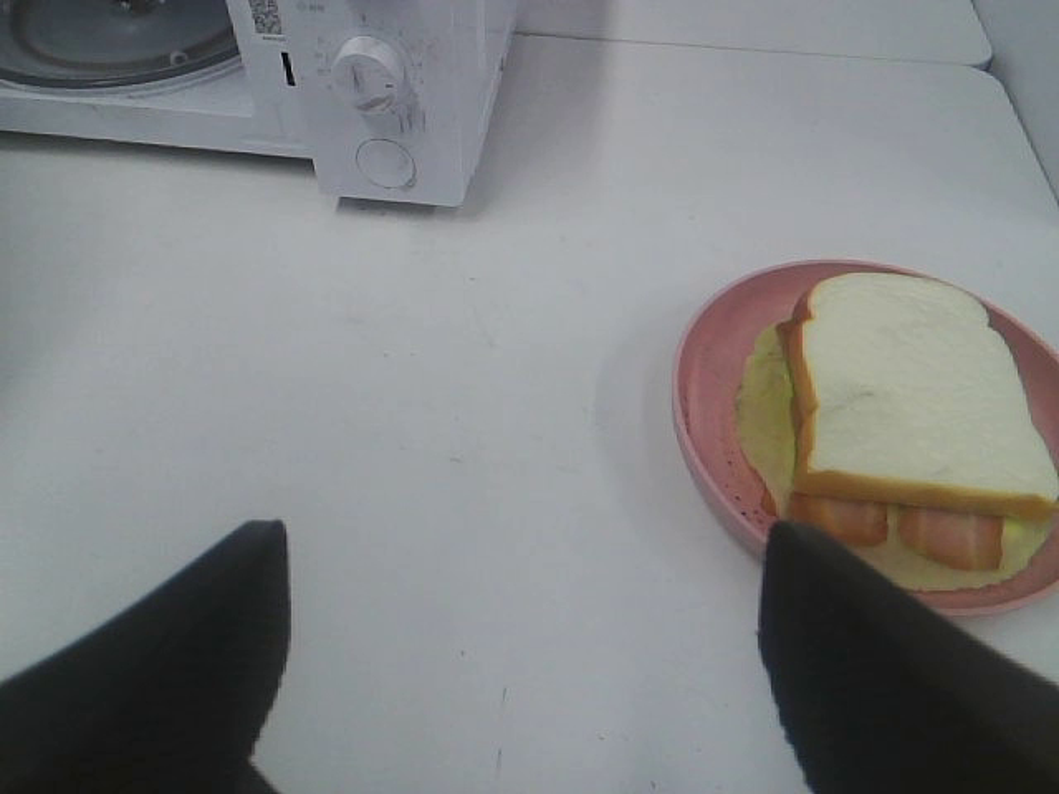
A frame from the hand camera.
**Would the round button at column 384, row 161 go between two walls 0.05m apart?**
yes

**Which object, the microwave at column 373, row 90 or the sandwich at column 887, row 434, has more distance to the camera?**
the microwave

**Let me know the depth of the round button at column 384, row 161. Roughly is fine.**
50cm

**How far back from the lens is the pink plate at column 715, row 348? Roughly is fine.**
45cm

